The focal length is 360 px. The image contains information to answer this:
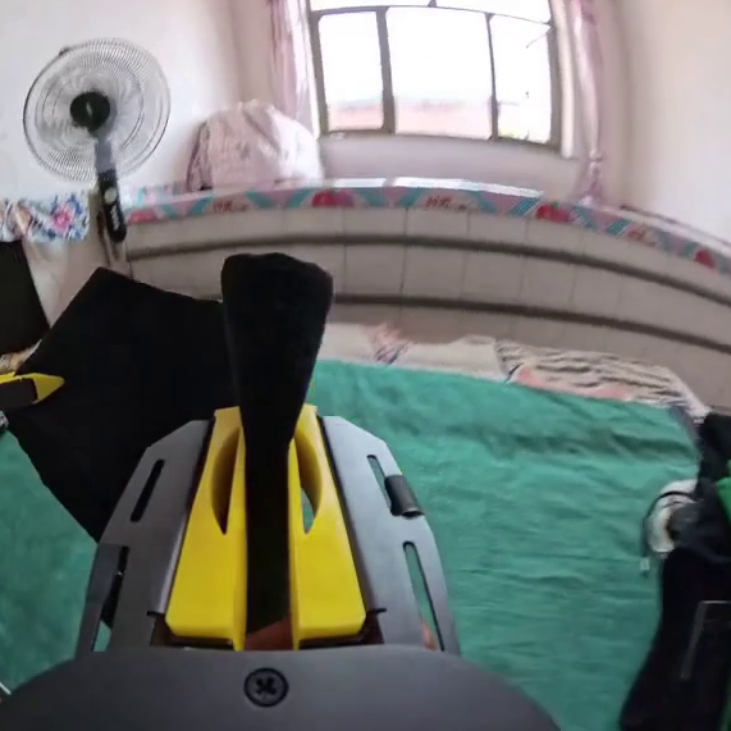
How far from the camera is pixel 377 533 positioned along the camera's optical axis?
0.074 metres

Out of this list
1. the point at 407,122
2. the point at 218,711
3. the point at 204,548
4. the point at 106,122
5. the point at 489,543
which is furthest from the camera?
the point at 407,122

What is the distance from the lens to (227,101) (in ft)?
8.701

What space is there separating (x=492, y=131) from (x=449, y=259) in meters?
2.722

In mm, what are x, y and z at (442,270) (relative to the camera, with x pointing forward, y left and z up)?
(1467, -320, 383)

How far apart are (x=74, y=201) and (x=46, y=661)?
1.642 m

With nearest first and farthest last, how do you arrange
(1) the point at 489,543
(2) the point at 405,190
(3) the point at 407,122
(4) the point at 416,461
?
(1) the point at 489,543
(4) the point at 416,461
(2) the point at 405,190
(3) the point at 407,122

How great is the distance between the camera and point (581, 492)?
505mm

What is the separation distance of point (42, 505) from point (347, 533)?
602 mm

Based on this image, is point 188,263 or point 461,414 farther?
point 188,263

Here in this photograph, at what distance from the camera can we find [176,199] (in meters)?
1.367

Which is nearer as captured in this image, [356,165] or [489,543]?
[489,543]

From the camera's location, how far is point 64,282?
1.160 metres

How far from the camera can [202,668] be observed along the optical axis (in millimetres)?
37

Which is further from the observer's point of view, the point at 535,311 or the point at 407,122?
the point at 407,122

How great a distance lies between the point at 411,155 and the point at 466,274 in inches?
97.72

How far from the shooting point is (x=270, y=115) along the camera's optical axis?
2.299 m

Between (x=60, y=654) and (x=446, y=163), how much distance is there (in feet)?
13.144

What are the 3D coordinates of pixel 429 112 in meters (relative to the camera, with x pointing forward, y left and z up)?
(3.217, -0.774, 2.519)

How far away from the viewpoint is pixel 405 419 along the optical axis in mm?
635

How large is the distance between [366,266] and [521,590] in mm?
1304

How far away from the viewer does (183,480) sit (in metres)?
0.076

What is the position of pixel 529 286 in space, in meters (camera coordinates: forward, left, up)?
(1.470, -0.696, 0.338)
